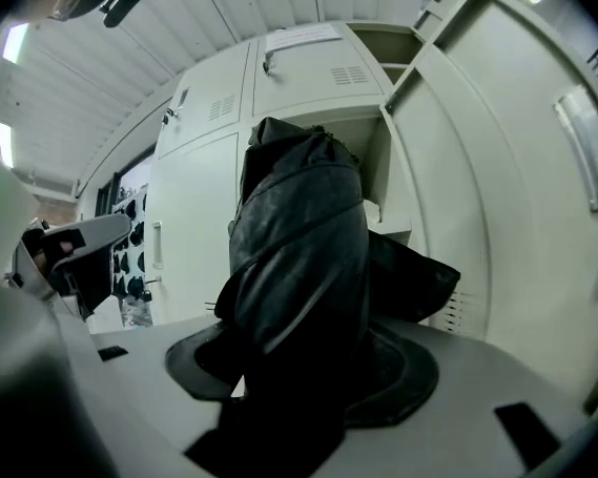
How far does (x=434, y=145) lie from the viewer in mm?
150

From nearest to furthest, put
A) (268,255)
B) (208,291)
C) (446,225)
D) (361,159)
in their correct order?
(268,255) → (446,225) → (208,291) → (361,159)

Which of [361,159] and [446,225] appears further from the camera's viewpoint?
[361,159]

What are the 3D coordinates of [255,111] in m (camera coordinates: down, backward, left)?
(-0.255, -0.259, 0.087)

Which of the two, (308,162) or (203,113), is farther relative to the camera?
(203,113)

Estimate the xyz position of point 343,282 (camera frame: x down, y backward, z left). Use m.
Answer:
(0.022, -0.076, -0.022)

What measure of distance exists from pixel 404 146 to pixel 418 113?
0.182ft

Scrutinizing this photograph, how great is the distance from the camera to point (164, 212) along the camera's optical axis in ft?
0.945

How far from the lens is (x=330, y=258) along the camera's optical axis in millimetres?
76

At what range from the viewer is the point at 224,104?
0.914 feet

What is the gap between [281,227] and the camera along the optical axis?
76mm

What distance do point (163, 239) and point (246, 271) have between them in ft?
1.113

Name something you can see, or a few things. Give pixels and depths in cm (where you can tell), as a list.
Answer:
- folded black umbrella (303,269): 7.3 cm
- locker door (506,206)

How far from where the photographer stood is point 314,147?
8.3cm

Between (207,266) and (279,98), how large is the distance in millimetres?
353

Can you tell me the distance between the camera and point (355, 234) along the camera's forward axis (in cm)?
8.2

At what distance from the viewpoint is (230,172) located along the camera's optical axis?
257mm

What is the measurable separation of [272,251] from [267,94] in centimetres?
36.6
